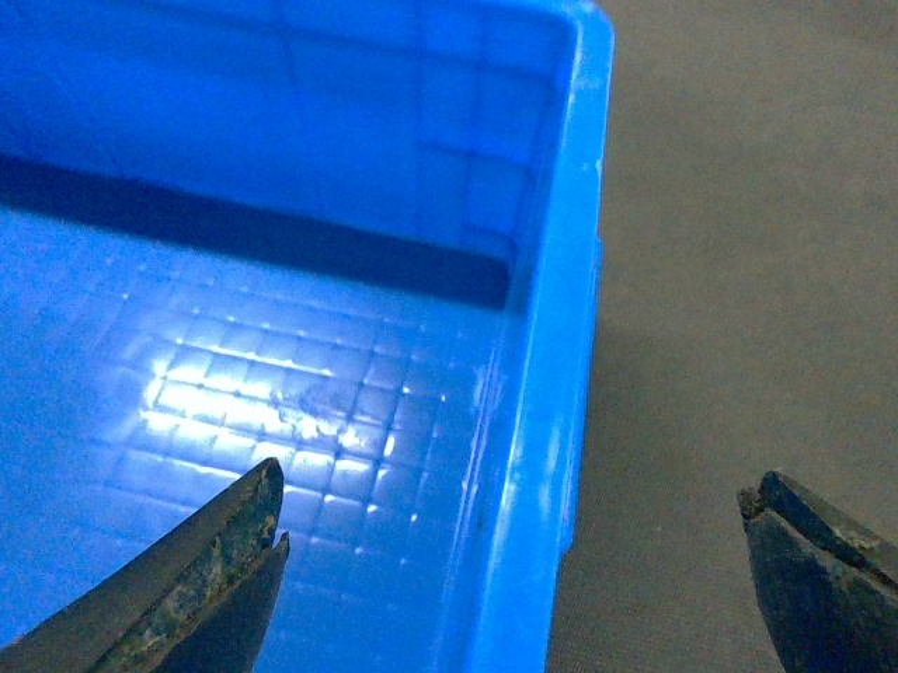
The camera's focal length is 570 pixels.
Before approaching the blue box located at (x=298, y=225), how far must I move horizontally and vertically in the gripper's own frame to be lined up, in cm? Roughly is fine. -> 11 left; 4 down
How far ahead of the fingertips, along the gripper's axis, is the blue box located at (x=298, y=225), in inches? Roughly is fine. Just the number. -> 11
